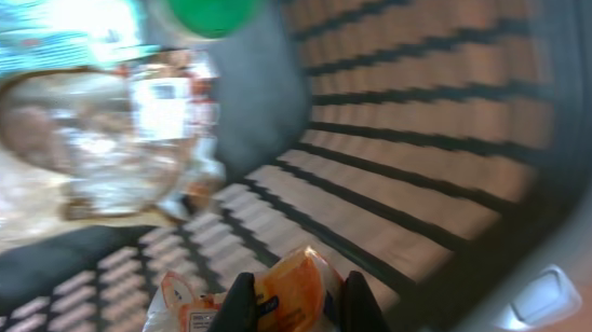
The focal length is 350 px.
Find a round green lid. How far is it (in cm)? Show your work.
Pixel: (211, 0)
Edges: (170, 7), (256, 7)
Span in pixels = 256 - 170 = 86 px
Physical span ~ 5.9 cm
Depth = focal length * physical span / span in pixels = 350 * 5.9 / 86 = 24.0 cm
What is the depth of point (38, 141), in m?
0.253
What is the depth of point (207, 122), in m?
0.304
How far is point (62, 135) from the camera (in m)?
0.259
